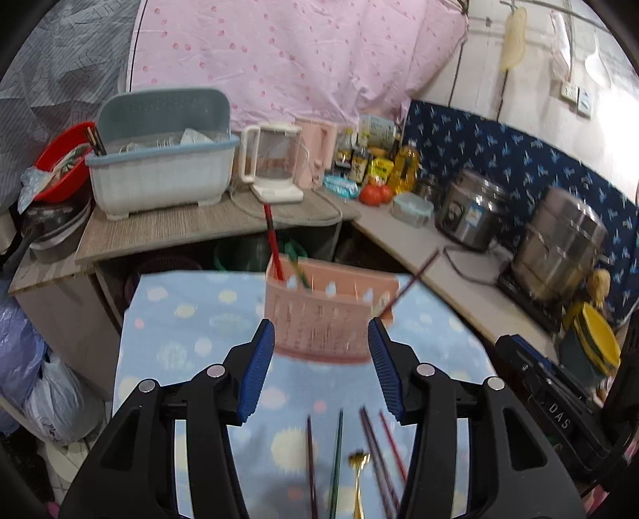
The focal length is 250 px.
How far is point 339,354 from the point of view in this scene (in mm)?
366

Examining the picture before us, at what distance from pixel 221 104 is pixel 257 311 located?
1.885 ft

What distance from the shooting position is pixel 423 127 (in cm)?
107.3

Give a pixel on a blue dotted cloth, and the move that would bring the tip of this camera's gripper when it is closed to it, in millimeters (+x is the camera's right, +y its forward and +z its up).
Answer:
(191, 319), offset (-225, 251, -71)

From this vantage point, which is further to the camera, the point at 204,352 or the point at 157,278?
the point at 157,278

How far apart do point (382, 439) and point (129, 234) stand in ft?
2.07

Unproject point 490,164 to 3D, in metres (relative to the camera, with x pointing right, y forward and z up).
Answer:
(0.750, 0.832, 0.416)

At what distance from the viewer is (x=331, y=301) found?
29.9 cm

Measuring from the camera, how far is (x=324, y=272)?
354 millimetres

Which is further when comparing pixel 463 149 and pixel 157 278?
pixel 463 149

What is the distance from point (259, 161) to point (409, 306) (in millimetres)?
574

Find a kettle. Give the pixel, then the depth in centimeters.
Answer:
(276, 159), 66.7 centimeters

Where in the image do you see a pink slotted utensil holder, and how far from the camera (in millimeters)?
(326,315), 316 millimeters

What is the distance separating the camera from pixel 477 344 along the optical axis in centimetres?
46.1

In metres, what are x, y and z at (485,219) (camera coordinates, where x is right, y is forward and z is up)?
(0.573, 0.705, 0.138)

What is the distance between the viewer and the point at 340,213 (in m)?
0.73

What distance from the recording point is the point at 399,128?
3.911 ft

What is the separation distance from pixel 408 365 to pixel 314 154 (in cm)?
79.3

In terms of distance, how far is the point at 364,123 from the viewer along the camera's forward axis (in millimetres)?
1066

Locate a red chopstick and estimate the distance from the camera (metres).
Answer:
(274, 239), 0.332 metres

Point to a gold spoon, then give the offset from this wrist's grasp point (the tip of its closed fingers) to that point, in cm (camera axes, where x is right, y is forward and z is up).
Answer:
(357, 467), offset (4.9, 10.1, -23.7)

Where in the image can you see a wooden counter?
(191, 227)

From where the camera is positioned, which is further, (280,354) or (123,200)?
(123,200)
